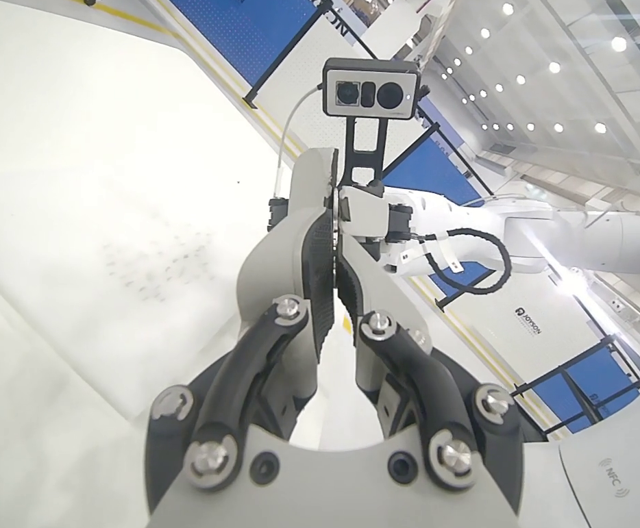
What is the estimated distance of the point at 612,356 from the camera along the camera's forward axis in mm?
2233

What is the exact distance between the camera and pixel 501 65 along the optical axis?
17.170ft

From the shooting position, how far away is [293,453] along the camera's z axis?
0.214ft

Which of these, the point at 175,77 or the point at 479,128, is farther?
the point at 479,128

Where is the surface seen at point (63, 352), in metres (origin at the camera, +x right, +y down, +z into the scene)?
(-0.163, 0.056, 0.214)

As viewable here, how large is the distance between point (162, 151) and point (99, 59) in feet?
0.532

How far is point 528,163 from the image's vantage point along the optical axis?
18.353 feet

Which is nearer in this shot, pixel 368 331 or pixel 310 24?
pixel 368 331

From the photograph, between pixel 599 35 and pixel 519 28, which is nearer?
pixel 599 35

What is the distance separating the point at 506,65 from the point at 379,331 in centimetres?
695.3

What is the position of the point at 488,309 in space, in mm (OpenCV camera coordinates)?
(1808, 489, 3405)

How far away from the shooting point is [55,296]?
0.227 metres

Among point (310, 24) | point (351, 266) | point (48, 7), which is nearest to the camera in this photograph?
point (351, 266)

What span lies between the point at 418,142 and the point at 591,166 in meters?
4.533

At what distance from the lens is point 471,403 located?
0.075 meters

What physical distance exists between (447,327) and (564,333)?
49.15 inches

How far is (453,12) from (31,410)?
23.390 ft

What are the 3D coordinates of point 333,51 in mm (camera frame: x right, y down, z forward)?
(113, -1886, 2749)

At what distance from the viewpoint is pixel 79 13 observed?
5.941ft

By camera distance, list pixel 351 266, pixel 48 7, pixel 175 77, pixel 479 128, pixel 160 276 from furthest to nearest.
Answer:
1. pixel 479 128
2. pixel 48 7
3. pixel 175 77
4. pixel 160 276
5. pixel 351 266

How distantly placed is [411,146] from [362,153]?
2944mm

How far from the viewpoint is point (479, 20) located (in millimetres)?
4827

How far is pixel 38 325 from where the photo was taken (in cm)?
21.1
